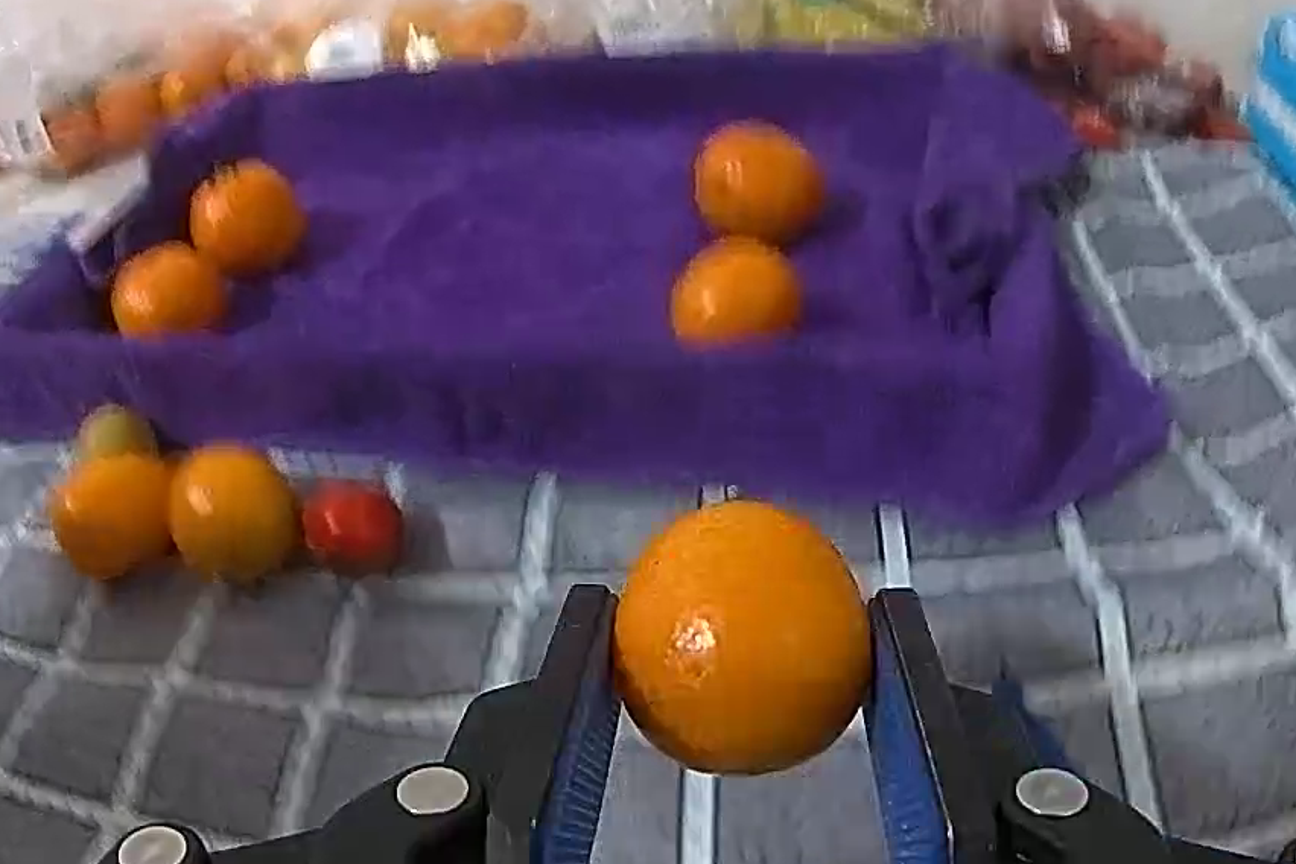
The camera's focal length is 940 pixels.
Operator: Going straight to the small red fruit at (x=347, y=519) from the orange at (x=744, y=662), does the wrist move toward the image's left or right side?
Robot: left
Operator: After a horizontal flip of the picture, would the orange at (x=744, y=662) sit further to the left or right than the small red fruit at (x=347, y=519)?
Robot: left
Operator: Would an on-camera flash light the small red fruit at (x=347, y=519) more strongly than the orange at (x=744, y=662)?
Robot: no
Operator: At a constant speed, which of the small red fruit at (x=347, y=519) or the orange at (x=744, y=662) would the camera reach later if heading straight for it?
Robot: the small red fruit
